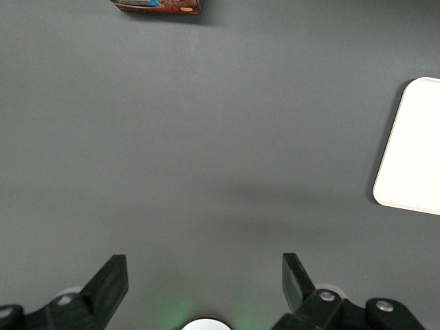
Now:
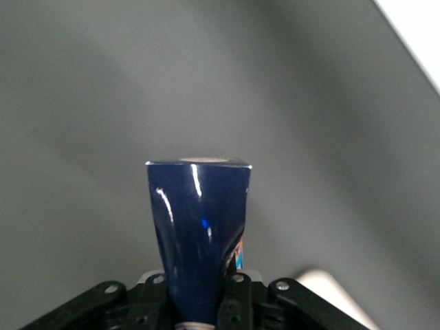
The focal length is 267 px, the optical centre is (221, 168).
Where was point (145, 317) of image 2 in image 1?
on the gripper
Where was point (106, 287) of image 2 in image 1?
on the gripper
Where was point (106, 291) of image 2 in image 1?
on the gripper
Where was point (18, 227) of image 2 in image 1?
[19, 231]
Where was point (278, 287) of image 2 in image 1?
on the gripper
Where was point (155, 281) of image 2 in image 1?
on the gripper
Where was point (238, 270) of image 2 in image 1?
on the gripper
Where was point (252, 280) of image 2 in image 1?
on the gripper
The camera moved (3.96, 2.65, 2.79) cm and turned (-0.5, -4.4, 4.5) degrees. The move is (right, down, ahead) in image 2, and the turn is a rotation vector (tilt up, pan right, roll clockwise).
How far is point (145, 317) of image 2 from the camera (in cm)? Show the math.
In image 1: it moves with the camera, so can't triangulate
Depth ≈ 8.7 cm
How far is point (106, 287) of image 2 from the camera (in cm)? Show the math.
In image 1: it moves with the camera, so can't triangulate
Depth ≈ 11.0 cm
